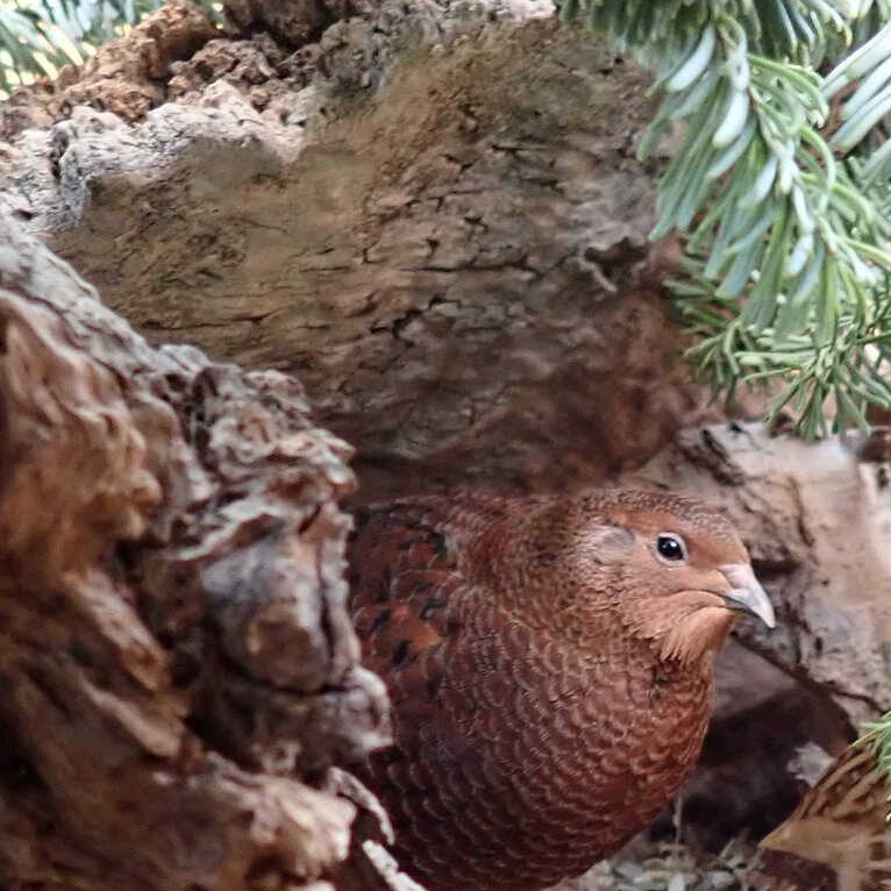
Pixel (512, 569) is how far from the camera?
64 cm
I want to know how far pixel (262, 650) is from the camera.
35 cm
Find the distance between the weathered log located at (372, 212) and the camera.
58 cm
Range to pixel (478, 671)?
63 cm
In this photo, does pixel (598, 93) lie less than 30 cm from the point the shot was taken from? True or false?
false
